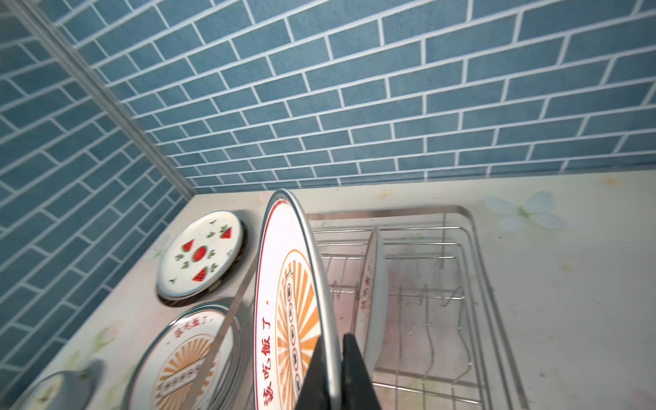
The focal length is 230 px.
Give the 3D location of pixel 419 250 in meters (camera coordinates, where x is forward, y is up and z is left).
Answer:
(0.413, -0.060, -0.153)

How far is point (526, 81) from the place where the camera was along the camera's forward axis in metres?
0.373

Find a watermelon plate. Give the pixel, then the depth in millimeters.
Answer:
[200,253], 532 millimeters

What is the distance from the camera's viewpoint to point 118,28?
1.598 feet

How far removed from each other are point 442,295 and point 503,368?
10.2cm

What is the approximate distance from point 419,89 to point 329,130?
0.656 feet

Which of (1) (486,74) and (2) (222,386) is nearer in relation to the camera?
(2) (222,386)

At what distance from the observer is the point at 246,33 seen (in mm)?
428

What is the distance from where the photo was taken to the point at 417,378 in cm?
29.3

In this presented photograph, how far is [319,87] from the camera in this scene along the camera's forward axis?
0.463m

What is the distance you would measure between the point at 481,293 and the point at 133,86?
0.867 meters

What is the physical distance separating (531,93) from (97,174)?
0.983 metres

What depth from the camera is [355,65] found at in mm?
419

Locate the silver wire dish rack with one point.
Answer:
[476,248]

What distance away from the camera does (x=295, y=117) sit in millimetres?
526

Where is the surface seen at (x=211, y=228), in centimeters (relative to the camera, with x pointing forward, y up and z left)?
(57.5, -3.3, 30.5)

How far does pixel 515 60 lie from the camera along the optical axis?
1.175 ft

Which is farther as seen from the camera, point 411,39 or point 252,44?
point 252,44

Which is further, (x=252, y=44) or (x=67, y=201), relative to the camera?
(x=67, y=201)
